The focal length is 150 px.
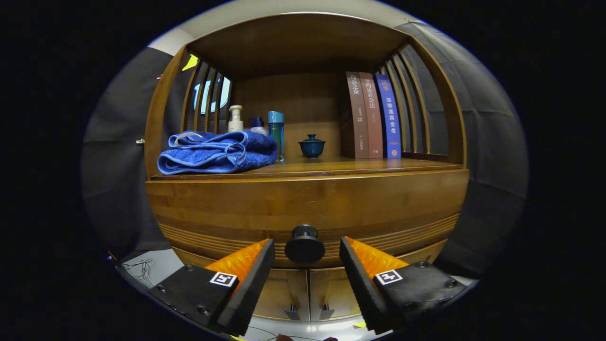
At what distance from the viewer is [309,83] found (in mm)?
439

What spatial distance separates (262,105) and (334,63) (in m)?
0.291

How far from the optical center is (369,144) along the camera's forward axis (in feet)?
1.080

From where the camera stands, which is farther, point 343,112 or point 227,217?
point 343,112

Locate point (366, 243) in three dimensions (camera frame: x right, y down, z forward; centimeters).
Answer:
(7.7, 10.0, 17.4)

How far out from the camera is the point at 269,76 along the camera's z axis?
0.432m

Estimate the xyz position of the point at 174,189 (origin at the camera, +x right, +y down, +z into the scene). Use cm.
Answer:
(-18.0, 2.0, 15.2)

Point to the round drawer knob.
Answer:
(304, 245)

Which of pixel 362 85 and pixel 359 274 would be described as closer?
pixel 359 274

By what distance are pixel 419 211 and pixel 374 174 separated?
9.9 centimetres

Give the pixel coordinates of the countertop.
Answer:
[360,165]

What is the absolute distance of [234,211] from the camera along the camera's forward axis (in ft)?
0.529

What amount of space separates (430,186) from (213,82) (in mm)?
562

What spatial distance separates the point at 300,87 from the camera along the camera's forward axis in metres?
0.443

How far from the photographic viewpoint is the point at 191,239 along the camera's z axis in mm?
167

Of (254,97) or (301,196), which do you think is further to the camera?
(254,97)

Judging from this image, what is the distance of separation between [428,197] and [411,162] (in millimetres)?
85

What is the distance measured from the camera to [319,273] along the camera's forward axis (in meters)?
0.163

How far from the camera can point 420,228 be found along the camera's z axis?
0.172m
